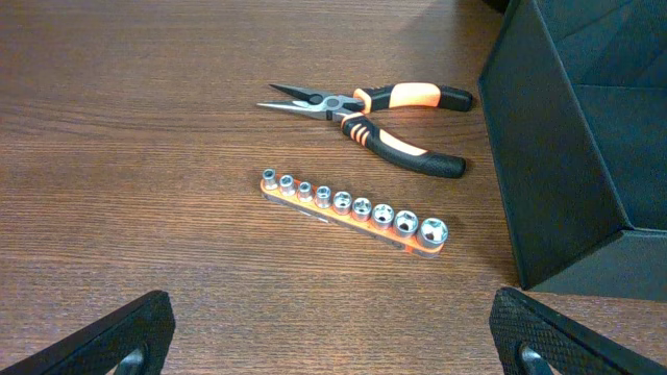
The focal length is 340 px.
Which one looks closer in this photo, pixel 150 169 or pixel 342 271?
pixel 342 271

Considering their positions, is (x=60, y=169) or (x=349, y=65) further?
(x=349, y=65)

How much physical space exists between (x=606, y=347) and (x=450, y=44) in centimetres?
31.2

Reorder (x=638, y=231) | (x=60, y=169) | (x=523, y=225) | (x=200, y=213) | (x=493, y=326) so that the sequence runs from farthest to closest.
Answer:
(x=60, y=169)
(x=200, y=213)
(x=523, y=225)
(x=638, y=231)
(x=493, y=326)

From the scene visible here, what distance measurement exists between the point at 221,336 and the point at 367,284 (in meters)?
0.086

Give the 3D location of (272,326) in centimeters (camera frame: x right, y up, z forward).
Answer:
(-3.4, -7.7, 18.8)

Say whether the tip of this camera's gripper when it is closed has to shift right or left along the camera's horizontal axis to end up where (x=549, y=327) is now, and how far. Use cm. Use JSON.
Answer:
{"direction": "right", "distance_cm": 4.7}

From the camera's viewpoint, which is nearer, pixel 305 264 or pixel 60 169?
pixel 305 264

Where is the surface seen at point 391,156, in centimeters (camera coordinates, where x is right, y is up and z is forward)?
(4.0, 2.2, 23.5)

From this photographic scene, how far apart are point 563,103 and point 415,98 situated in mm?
115

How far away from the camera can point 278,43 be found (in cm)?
32.4

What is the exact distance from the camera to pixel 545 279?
168 mm

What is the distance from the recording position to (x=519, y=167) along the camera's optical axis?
207mm

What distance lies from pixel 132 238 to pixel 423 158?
0.649 ft

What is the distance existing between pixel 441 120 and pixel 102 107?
0.280 meters

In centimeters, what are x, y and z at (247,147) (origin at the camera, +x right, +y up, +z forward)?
(-6.6, 3.1, 25.6)

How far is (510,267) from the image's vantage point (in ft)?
0.666

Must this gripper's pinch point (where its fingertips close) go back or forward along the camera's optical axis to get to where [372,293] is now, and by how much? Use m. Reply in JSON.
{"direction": "forward", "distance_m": 0.101}

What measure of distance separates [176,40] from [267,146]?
17.2 cm

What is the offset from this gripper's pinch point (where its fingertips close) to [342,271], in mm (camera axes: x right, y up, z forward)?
(6, -16, 109)

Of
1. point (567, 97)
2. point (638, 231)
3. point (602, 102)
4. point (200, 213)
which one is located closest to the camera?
point (638, 231)

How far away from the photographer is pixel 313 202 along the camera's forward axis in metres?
0.216

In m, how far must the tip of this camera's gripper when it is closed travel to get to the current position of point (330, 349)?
0.101

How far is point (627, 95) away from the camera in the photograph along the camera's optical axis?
272 millimetres

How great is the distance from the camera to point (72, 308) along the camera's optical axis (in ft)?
0.637

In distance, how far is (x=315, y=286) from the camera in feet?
0.653

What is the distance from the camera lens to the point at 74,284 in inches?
7.93
